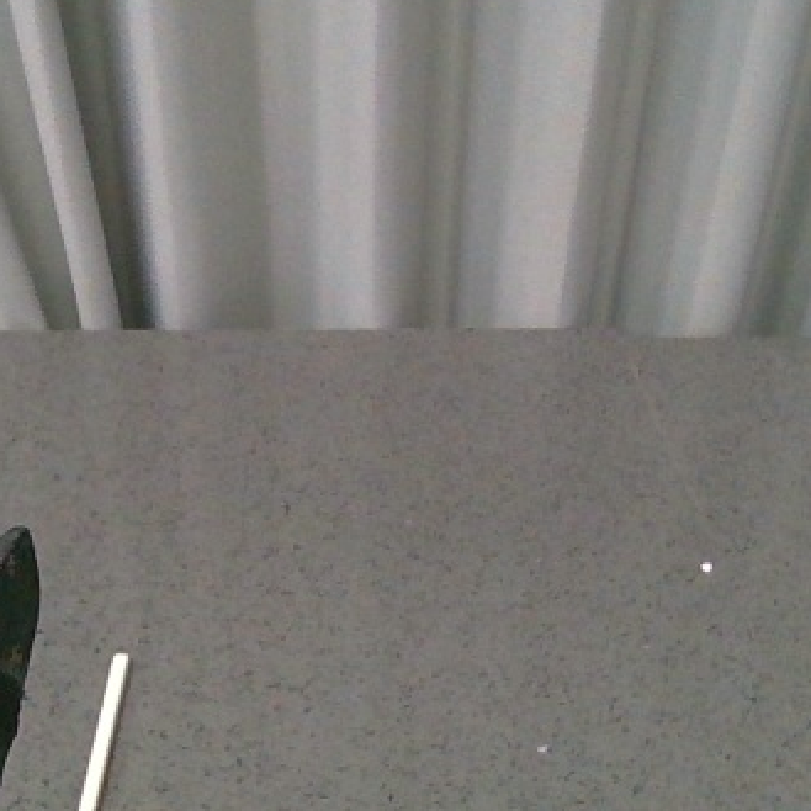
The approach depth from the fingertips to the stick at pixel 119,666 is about 231 millimeters.
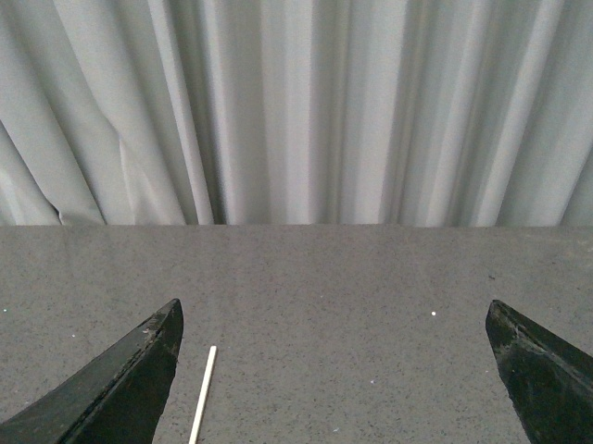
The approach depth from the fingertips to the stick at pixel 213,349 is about 233 millimeters.
